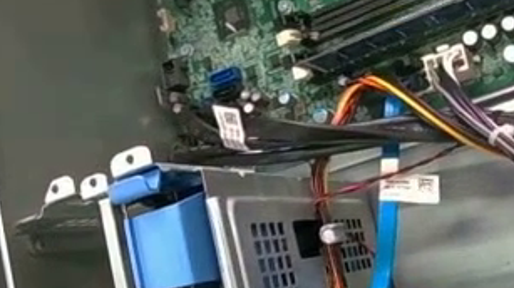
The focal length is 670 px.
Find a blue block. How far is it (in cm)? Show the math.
Pixel: (169, 241)
Opposite edges: (130, 254), (211, 235)
Size in the image = √((211 - 130)² + (254 - 235)²) = 83 px
Physical size ≈ 2.8 cm
Depth = focal length · physical size / size in the image = 670 · 2.8 / 83 = 22.6 cm
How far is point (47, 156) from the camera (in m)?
0.276
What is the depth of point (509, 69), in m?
0.304
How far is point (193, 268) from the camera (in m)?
0.212
